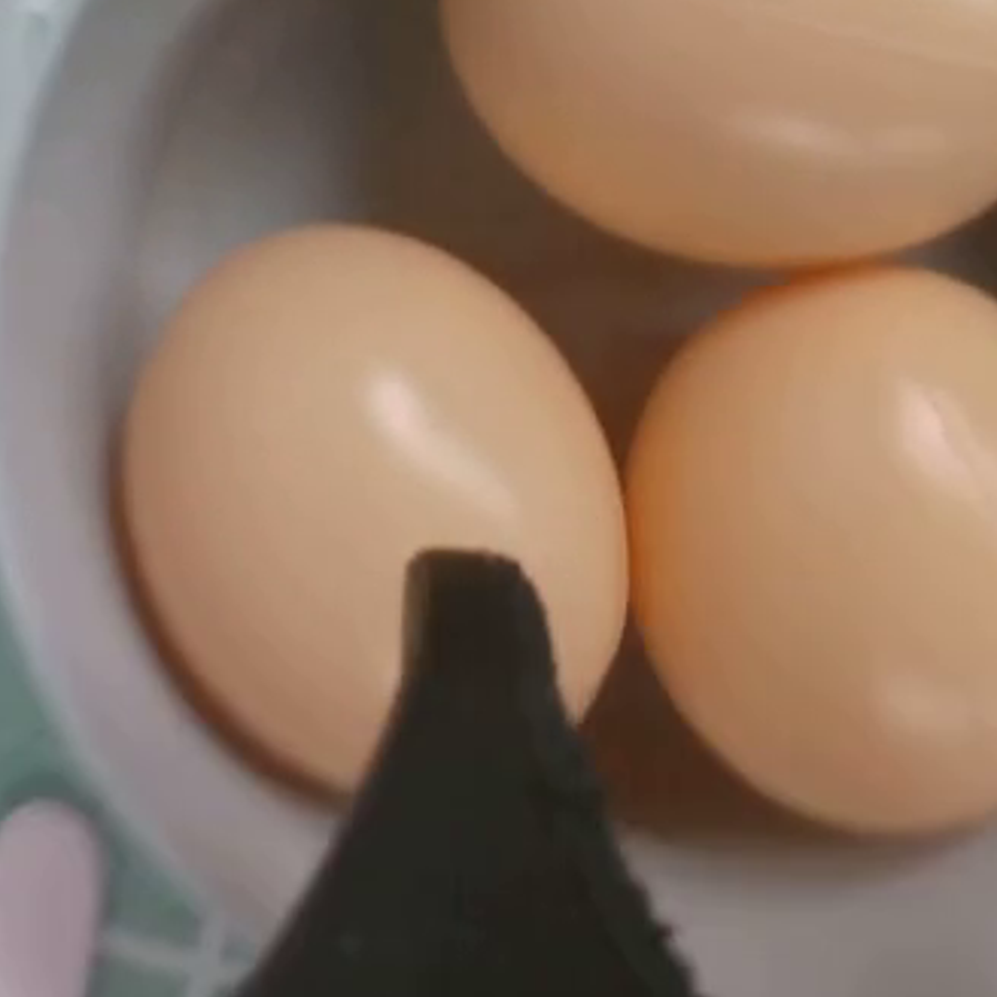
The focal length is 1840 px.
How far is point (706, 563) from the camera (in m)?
0.155
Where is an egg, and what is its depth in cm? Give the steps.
Location: (348, 408)
Opposite edges: (134, 573), (595, 419)
Size in pixels = sqrt((595 - 134)^2 + (573 - 419)^2) = 486 px
Real size: about 4.3 cm
Distance = focal length * real size / size in pixels = 1840 * 4.3 / 486 = 16.3 cm
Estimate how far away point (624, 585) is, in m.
0.164
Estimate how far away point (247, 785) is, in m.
0.167
